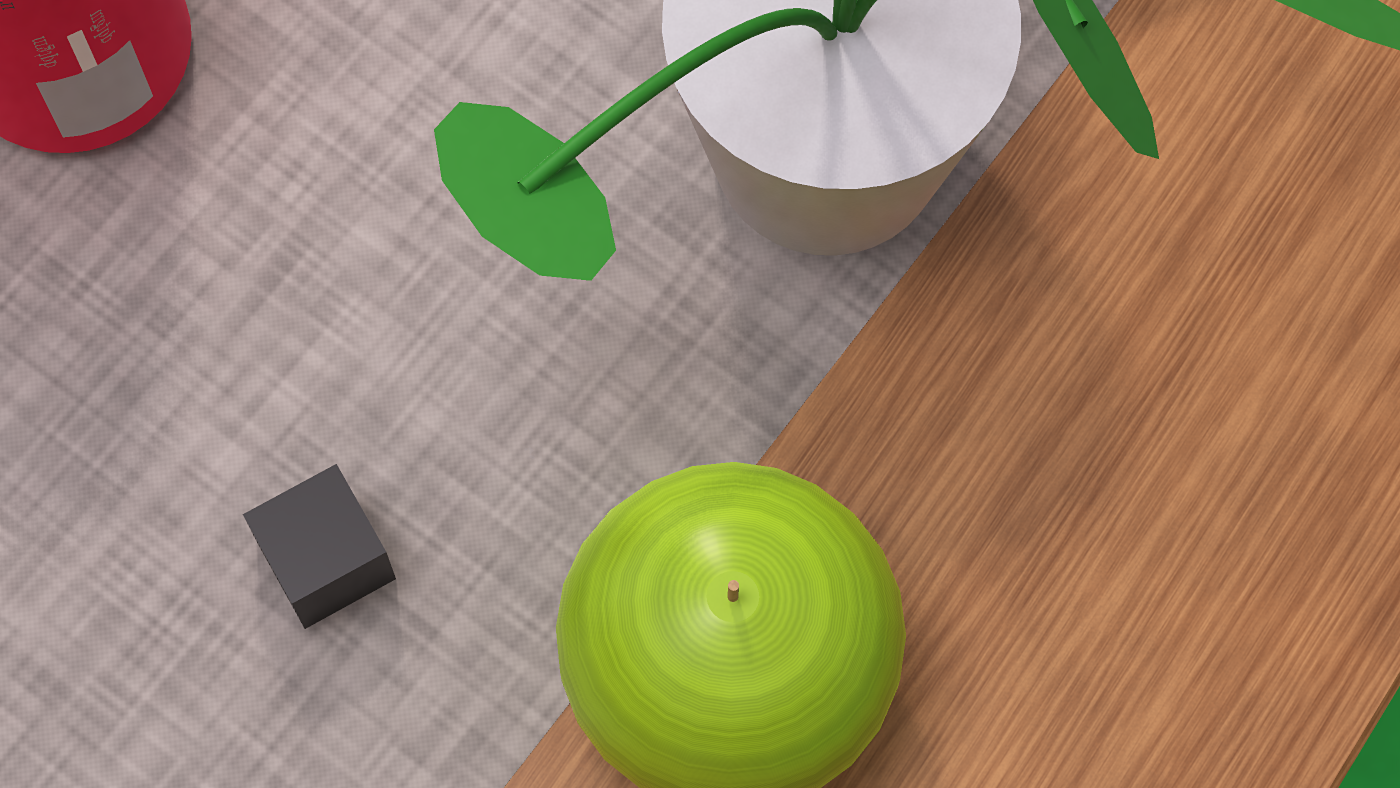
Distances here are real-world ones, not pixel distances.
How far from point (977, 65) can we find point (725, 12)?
2.46 inches

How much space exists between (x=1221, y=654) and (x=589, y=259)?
0.220m

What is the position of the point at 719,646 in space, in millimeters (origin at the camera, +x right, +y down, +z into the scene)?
(4, 57, 682)

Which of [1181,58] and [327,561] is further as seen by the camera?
[1181,58]

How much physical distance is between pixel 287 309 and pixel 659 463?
10.7cm

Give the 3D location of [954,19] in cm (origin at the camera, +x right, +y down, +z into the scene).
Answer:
(6.2, -9.1, 72.9)

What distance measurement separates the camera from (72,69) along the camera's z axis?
75.0 centimetres

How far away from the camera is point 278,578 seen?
0.738m

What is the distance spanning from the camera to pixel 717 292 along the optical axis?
2.591ft

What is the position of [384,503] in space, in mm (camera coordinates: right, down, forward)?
(-81, 28, 771)

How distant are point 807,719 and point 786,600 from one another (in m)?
0.028

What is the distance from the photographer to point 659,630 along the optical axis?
0.685m

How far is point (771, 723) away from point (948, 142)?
0.479 ft

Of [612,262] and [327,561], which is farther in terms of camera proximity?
[612,262]

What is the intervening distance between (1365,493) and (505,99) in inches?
9.82

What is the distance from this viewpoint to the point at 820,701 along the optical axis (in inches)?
27.06

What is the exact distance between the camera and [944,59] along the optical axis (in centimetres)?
72.5

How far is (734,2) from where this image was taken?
73.0 centimetres

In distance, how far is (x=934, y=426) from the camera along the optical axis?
77.9cm

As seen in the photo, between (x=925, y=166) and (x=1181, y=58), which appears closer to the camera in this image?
(x=925, y=166)

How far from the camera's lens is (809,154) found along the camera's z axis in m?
0.717
